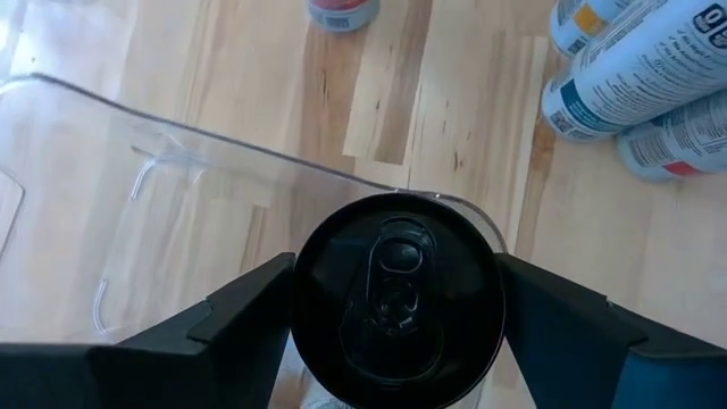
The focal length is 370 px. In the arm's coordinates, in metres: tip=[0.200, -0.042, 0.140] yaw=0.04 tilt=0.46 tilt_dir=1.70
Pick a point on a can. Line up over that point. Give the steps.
Can: at (650, 66)
Going straight down, the gripper lands at: (399, 271)
Offset right in the image: about 0.115 m
Offset up in the image: about 0.087 m
Image right, in the arm's axes = (cos(yaw), sin(yaw)) = (cos(0.04), sin(0.04)) = (0.999, 0.040)
Image up, in the arm's axes = (-sin(yaw), cos(yaw)) = (-0.040, 0.999)
Move = offset right * image right + offset up * image up = 0.115 * (0.999, 0.040) + 0.087 * (-0.040, 0.999) = (0.111, 0.092) m
New position = tip + move = (0.200, -0.042) + (0.111, 0.092) = (0.311, 0.050) m
Length of the move = sqrt(0.111^2 + 0.092^2) = 0.144 m
Lined up to begin with (within 0.02 m)? 0.144 >= 0.02, so no
